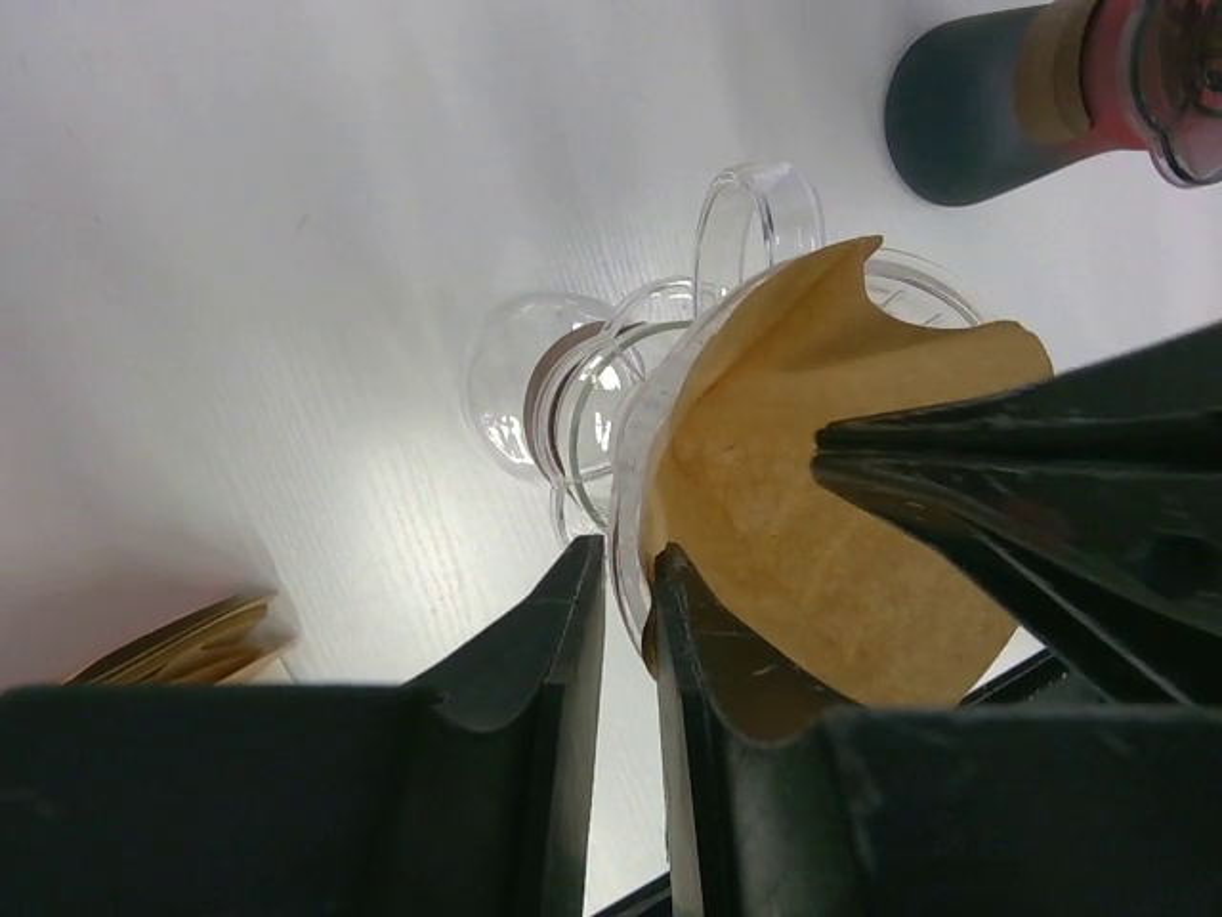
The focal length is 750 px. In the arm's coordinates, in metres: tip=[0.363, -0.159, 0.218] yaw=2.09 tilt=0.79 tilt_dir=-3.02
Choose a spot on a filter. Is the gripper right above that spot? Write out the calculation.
Filter: at (821, 516)
Going straight down, the gripper lands at: (467, 439)
Gap right in the picture ≈ 0.045 m
Gap up in the picture ≈ 0.004 m
Picture right, in the arm's axes = (cos(yaw), sin(yaw)) = (cos(2.09), sin(2.09)) = (-0.496, 0.868)
Picture up, in the arm's axes = (-sin(yaw), cos(yaw)) = (-0.868, -0.496)
Move = gap right × picture right + gap up × picture up = 0.045 × (-0.496, 0.868) + 0.004 × (-0.868, -0.496) = (-0.026, 0.037) m
Goal = tip + move = (0.363, -0.159) + (-0.026, 0.037) = (0.337, -0.122) m
Length of the move = √((-0.026)² + 0.037²) = 0.045 m
Lined up (within 0.02 m)? 0.045 ≥ 0.02, so no
